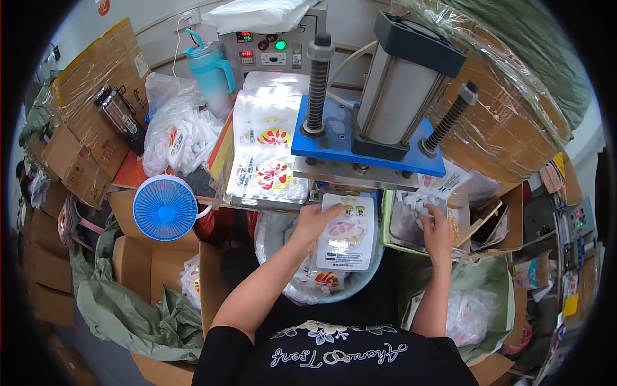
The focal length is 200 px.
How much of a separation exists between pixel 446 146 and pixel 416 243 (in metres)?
0.259

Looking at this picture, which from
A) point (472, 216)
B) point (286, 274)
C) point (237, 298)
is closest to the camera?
point (237, 298)

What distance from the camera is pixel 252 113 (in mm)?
474

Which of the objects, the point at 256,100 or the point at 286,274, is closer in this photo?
the point at 286,274

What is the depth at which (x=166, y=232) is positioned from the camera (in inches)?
14.91

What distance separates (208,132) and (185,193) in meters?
0.207

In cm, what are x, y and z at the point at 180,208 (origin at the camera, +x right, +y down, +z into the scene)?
(-31.7, 3.0, 40.0)

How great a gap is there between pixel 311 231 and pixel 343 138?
17.4 centimetres

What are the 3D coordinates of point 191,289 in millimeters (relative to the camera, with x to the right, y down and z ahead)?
(-558, 430, 711)

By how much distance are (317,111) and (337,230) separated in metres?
0.241

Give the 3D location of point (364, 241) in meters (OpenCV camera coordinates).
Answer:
(0.108, 0.094, 0.388)

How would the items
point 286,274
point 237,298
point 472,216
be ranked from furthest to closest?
point 472,216
point 286,274
point 237,298

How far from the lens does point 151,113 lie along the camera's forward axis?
471 millimetres

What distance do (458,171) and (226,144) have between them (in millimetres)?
565

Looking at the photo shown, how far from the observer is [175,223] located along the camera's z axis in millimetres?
395

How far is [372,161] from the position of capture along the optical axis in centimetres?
25.2

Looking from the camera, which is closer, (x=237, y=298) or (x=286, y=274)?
(x=237, y=298)

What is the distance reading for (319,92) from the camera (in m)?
0.202

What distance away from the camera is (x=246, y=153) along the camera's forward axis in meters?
0.471

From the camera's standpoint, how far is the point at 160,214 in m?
0.353

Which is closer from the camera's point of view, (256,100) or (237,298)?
(237,298)

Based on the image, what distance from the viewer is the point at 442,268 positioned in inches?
12.33

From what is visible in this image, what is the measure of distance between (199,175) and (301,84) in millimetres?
378
